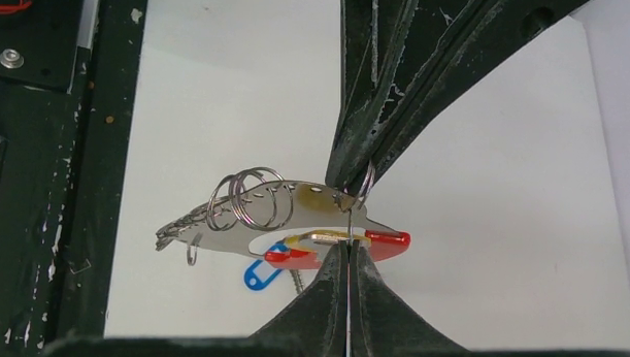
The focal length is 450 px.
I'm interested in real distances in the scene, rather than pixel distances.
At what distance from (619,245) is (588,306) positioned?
14.1 centimetres

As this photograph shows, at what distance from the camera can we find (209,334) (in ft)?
1.16

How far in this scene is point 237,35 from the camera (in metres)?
0.45

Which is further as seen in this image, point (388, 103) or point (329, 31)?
point (329, 31)

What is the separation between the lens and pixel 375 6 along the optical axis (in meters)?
0.14

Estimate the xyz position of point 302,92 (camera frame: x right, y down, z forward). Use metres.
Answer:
(-0.012, -0.087, 0.459)

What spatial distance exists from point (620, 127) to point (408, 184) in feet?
1.50

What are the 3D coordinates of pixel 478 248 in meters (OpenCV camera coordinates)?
(0.195, 0.083, 0.510)

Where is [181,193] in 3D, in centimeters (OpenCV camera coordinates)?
(-10.9, 1.3, 37.8)

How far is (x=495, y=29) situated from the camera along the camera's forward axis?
0.12 meters

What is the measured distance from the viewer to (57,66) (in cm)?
35.6

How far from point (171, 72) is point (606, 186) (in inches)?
25.88

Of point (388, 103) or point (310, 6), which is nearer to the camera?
point (388, 103)

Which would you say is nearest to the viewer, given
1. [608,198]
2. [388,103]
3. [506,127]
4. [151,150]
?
[388,103]

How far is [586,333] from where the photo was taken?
21.82 inches

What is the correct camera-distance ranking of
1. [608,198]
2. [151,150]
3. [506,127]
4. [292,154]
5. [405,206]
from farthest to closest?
1. [608,198]
2. [506,127]
3. [405,206]
4. [292,154]
5. [151,150]

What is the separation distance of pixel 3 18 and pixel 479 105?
50.3 centimetres

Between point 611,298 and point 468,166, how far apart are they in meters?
0.31

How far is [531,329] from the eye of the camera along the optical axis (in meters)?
0.51

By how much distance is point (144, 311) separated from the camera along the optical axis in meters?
0.34

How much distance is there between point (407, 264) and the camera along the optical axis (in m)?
0.46

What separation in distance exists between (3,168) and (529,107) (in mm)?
620
